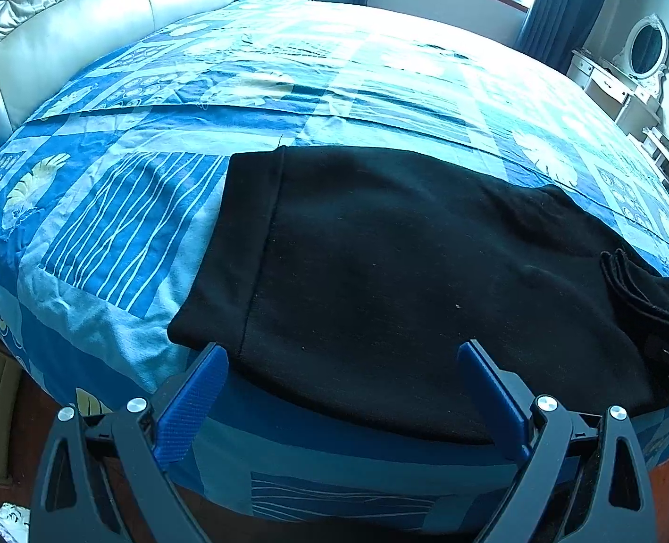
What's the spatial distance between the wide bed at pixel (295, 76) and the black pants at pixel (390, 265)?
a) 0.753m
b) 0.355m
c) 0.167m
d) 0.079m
b
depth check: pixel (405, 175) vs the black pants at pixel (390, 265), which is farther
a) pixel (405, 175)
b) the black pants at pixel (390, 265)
a
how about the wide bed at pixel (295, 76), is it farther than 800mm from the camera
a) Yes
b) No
b
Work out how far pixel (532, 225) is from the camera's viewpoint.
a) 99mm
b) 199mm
b
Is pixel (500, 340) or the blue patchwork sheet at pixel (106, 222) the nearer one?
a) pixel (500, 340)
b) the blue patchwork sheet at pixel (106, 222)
a
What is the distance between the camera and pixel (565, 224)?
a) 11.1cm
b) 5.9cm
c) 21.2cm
c
